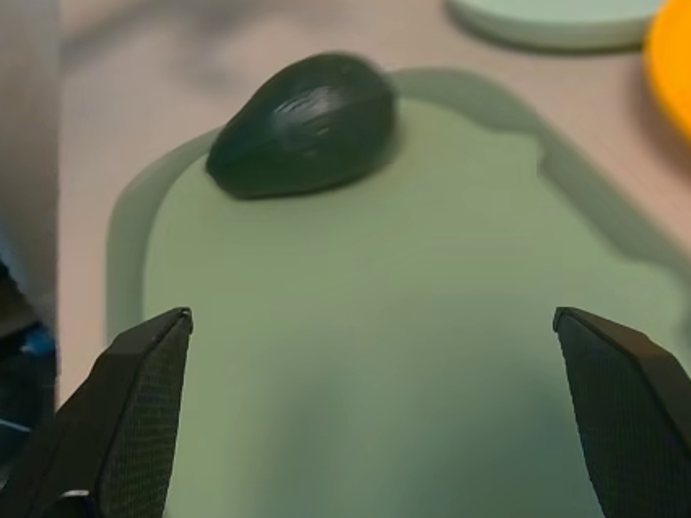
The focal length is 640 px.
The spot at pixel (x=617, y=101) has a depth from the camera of 30.5 centimeters.
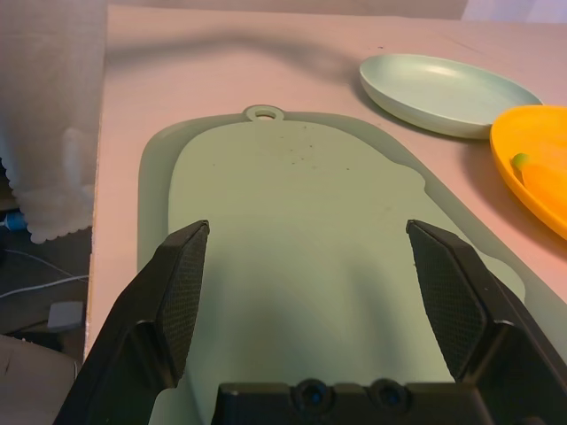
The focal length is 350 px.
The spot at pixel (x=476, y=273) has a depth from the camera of 9.0 centimeters.
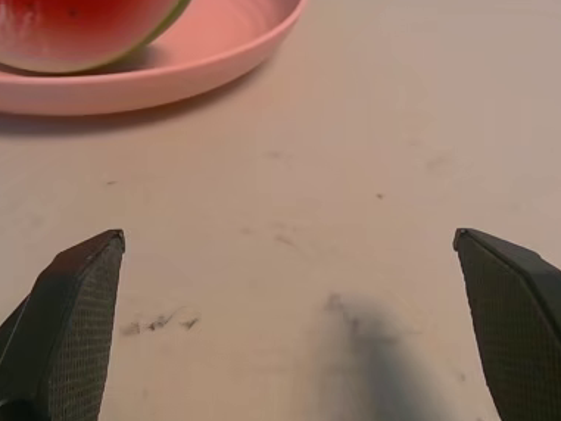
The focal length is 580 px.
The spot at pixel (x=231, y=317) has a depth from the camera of 15.7 centimeters.
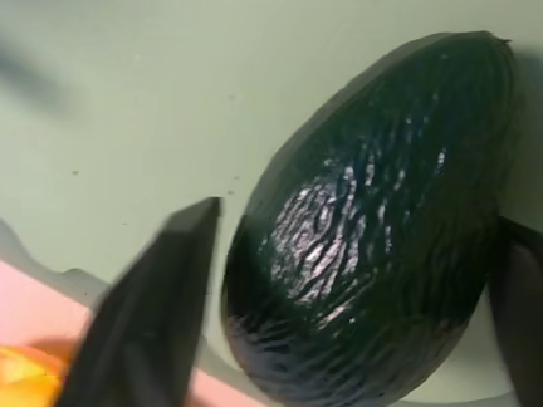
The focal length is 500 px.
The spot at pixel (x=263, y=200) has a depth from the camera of 9.6 centimeters.
